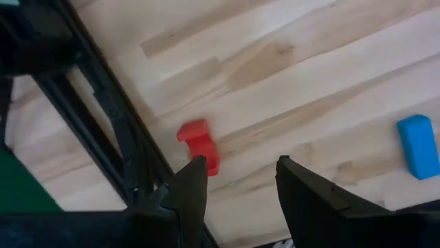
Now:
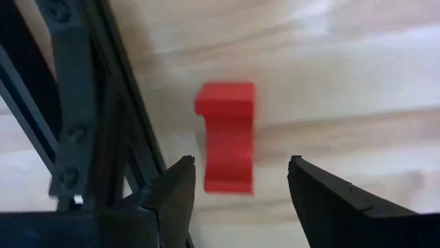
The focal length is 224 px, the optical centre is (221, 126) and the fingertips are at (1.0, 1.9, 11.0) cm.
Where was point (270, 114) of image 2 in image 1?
[218, 131]
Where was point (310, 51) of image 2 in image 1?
[225, 98]
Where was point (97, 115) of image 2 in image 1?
[136, 150]
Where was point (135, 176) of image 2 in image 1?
[158, 179]
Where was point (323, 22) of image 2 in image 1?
[225, 85]
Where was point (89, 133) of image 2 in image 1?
[135, 159]
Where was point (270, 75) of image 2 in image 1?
[211, 113]
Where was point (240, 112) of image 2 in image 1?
[203, 134]
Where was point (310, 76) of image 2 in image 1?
[230, 109]
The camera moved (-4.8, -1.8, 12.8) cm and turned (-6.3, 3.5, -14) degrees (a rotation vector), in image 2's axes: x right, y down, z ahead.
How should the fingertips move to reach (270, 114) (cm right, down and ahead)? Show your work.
Match in image 1: (218, 131)
Lens distortion: small
With the camera's turn undone = (218, 131) rotated by (6.3, -3.5, 14) degrees = (206, 104)
Parallax in x = 206 − 270 = -64 px
Pixels from centre = 206 − 221 = -15 px
Depth = (focal length × move right − pixels from centre × move ahead) / parallax = (224 × (-4.8) − (-15) × 12.8) / (-64) = (-1075.2 − (-192)) / (-64) = -883.2 / (-64) = 13.8 cm
Right of the camera = (x − centre x) × depth / focal length = (270 − 221) × 13.8 / 224 = 3.0 cm
Down from the camera = (y − centre y) × depth / focal length = (114 − 126) × 13.8 / 224 = -0.7 cm
From the fingertips = (right, down, depth) − fingertips = (3.0, -0.7, 13.8) − (1.0, 1.9, 11.0) = (2.0, -2.6, 2.8) cm
Between the fingers? no
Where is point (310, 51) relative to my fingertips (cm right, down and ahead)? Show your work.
Match in image 1: (225, 98)
Lens distortion: small
With the camera's turn undone = (225, 98) rotated by (6.3, -3.5, 14) degrees = (221, 73)
Parallax in x = 221 − 310 = -89 px
Pixels from centre = 221 − 221 = 0 px
Depth = (focal length × move right − pixels from centre × move ahead) / parallax = (224 × (-4.8) − 0 × 12.8) / (-89) = (-1075.2 − 0) / (-89) = -1075.2 / (-89) = 12.1 cm
Right of the camera = (x − centre x) × depth / focal length = (310 − 221) × 12.1 / 224 = 4.8 cm
Down from the camera = (y − centre y) × depth / focal length = (51 − 126) × 12.1 / 224 = -4.1 cm
From the fingertips = (right, down, depth) − fingertips = (4.8, -4.1, 12.1) − (1.0, 1.9, 11.0) = (3.8, -6.0, 1.1) cm
Between the fingers? no
